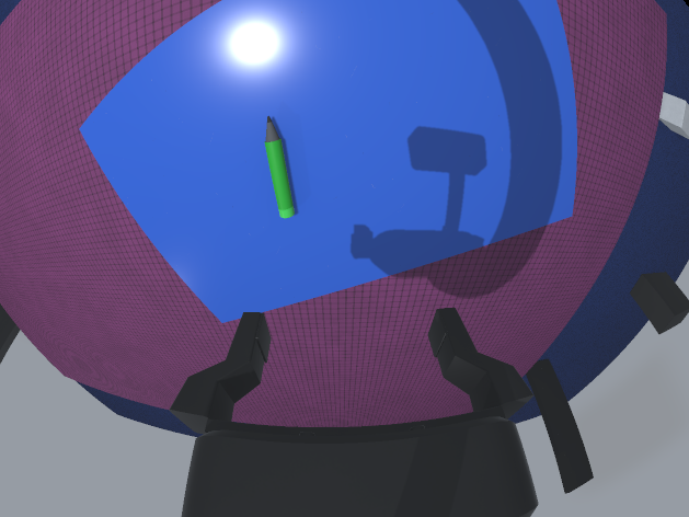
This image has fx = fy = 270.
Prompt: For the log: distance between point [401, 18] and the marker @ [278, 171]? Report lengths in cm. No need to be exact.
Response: approx 19 cm

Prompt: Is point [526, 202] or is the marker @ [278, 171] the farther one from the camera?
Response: Point [526, 202], it's more distant.

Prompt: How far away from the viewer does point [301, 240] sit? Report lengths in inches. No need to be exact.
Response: The depth is 13 in.

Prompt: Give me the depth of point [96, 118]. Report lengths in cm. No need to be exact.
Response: Maybe 20 cm.

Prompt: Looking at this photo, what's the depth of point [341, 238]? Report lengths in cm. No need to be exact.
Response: Around 32 cm.

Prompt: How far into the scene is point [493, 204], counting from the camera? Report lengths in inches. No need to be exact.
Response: Looks like 12 in.

